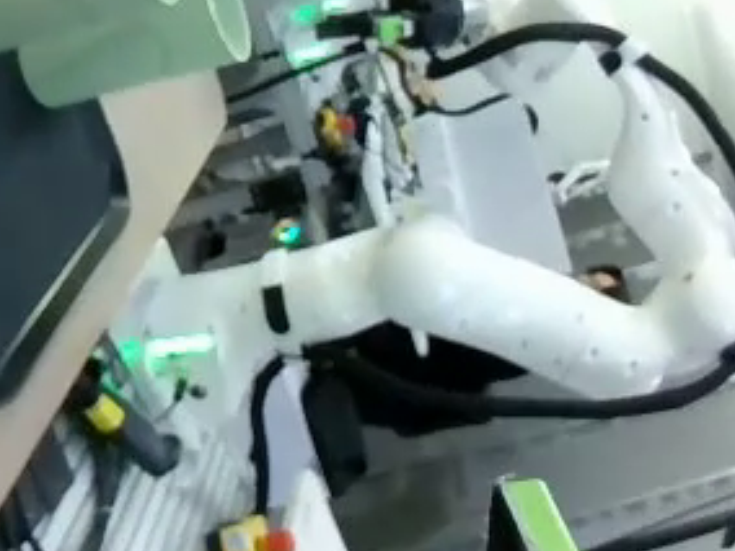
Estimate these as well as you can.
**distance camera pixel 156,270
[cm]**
about 114.6 centimeters

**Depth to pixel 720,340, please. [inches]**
about 39.6 inches

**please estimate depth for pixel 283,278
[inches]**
about 41.7 inches

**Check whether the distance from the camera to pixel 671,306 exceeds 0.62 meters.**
yes

